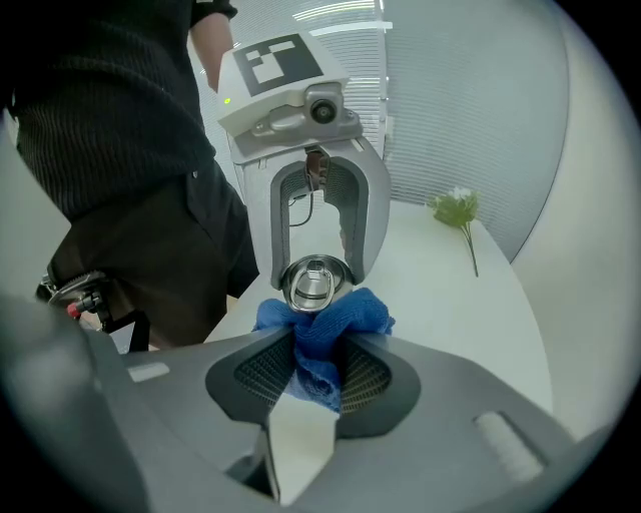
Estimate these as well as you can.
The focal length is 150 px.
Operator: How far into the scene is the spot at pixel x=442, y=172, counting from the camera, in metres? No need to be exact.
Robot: 0.59 m from the camera.
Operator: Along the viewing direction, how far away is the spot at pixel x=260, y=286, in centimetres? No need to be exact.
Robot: The depth is 28 cm.
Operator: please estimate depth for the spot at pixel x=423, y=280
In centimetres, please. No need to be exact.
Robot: It's about 27 cm away.
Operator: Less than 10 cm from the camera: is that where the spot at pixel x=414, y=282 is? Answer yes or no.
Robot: no
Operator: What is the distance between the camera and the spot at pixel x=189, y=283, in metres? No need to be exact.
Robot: The camera is 0.20 m from the spot at pixel x=189, y=283.
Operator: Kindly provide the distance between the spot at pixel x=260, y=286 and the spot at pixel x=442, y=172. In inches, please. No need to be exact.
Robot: I get 36 in.
